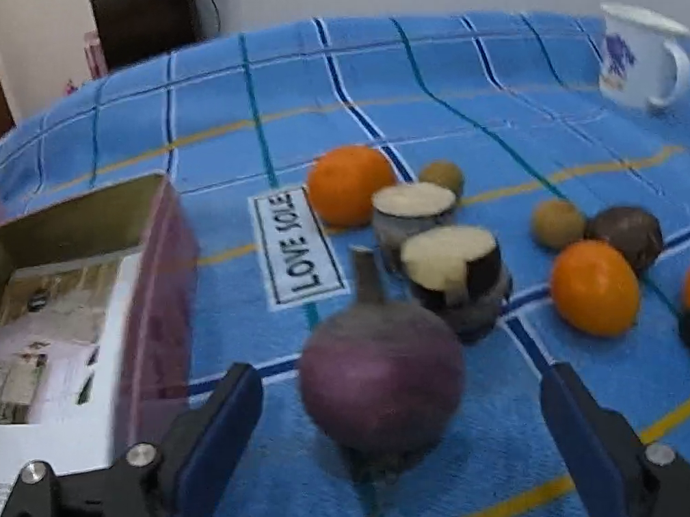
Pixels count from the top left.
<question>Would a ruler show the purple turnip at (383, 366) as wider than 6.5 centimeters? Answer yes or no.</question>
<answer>no</answer>
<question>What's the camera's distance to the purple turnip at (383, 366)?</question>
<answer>about 10.8 centimeters</answer>
